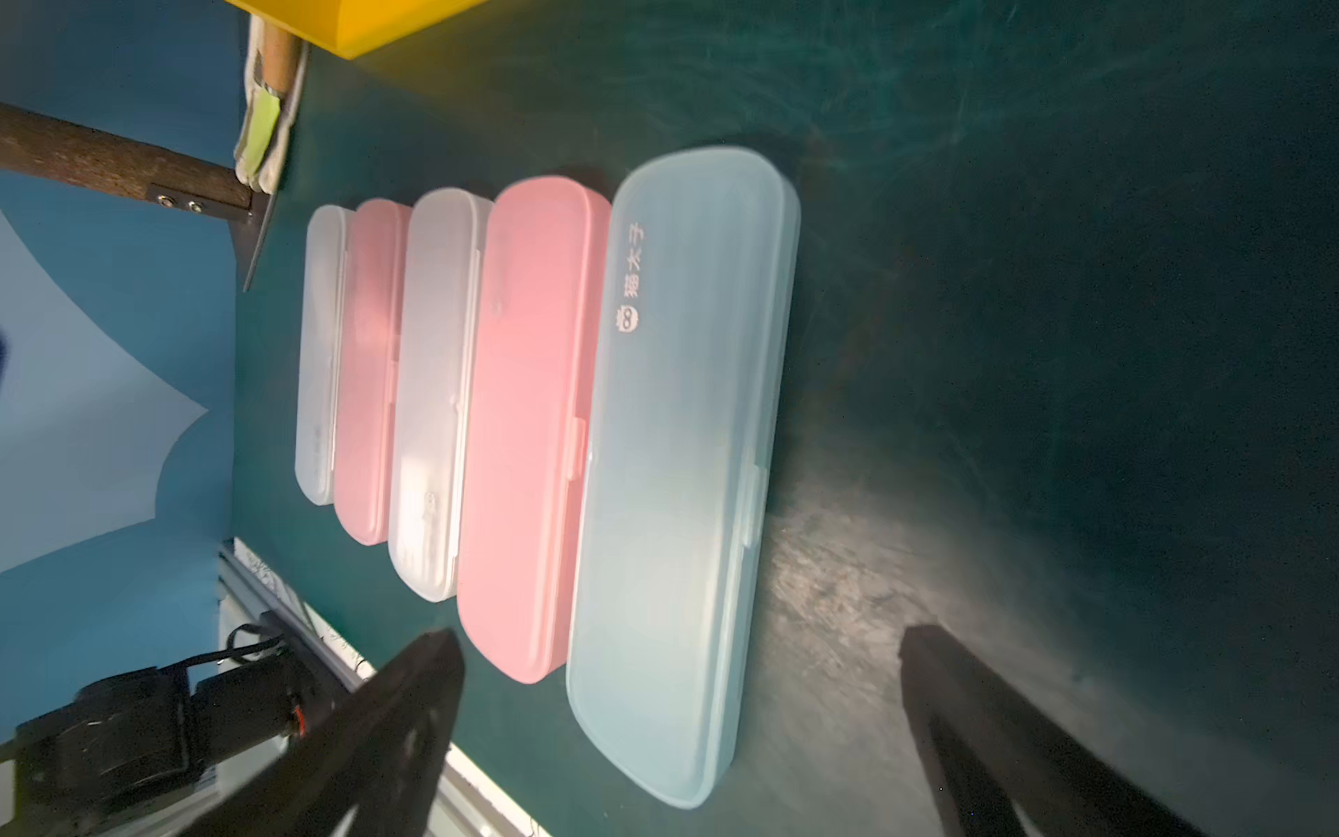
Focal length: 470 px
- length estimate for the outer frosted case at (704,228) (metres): 0.214
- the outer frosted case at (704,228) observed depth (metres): 0.159
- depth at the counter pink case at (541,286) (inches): 8.1
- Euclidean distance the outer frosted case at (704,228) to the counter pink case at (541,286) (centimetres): 8.3
